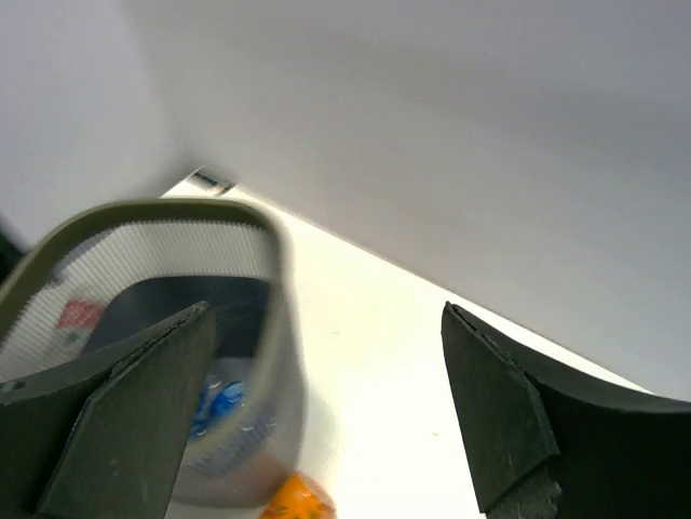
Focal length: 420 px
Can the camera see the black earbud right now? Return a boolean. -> false
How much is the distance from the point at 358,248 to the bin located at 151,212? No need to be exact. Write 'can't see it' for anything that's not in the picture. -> Approximately 0.41 m.
